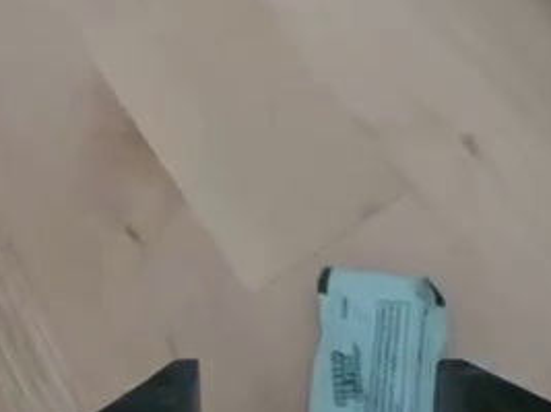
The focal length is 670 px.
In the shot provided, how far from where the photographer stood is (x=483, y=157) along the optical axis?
0.170 meters

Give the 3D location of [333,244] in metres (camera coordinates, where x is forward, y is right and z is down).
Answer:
(0.167, 0.014, 0.010)

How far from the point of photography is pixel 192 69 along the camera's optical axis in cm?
18.3

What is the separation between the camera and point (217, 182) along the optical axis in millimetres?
174

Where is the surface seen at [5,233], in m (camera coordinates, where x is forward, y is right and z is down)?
(0.174, -0.071, 0.007)

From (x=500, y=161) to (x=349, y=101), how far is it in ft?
0.133

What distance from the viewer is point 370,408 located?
0.502 feet

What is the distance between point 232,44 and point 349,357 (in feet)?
0.291

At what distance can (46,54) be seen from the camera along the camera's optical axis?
188 mm

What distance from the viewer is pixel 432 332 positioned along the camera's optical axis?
157 millimetres

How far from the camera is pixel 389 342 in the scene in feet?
0.515

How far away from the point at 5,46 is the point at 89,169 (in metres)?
0.046

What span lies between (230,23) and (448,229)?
0.080 meters

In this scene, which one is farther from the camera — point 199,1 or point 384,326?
point 199,1

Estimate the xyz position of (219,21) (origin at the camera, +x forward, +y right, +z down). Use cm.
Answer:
(18.7, -1.5, -4.9)

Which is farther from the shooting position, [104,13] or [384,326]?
[104,13]

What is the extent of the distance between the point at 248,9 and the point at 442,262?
0.085 m

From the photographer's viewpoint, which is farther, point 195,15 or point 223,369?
point 195,15

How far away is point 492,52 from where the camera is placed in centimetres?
17.8

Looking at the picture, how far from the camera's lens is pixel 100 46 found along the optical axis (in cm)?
18.7

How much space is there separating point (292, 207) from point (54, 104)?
7.1cm
